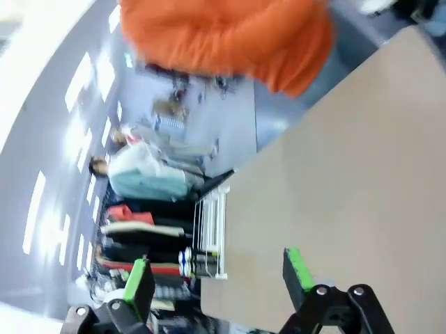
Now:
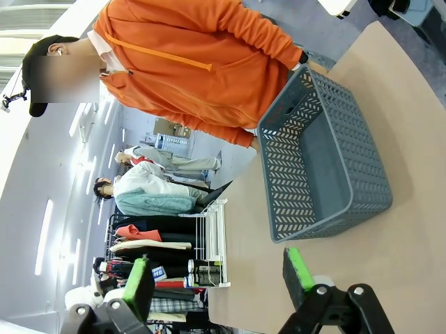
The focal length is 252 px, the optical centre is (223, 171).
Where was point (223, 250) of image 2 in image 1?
[221, 241]
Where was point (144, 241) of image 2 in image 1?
[137, 224]
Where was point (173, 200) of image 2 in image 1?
[168, 184]
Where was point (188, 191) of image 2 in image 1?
[184, 176]
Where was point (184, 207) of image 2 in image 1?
[179, 192]
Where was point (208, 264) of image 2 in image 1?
[206, 254]
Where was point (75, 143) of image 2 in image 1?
[72, 118]
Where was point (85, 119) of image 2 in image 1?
[84, 95]
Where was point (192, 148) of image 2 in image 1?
[189, 133]
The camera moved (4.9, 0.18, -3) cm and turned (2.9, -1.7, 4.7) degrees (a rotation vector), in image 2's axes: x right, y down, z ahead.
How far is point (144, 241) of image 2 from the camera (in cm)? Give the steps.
Match in image 1: (137, 224)
Lens distortion: too large to triangulate
Estimated depth ~ 178.4 cm
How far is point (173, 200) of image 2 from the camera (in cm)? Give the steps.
Match in image 1: (168, 184)
Lens distortion: small
With the camera's turn undone = (168, 184) rotated by (-2.9, 1.7, -4.7) degrees = (177, 201)
Disparity in x = 177 - 173 = 4 px, too small to triangulate
Estimated depth ~ 219.7 cm
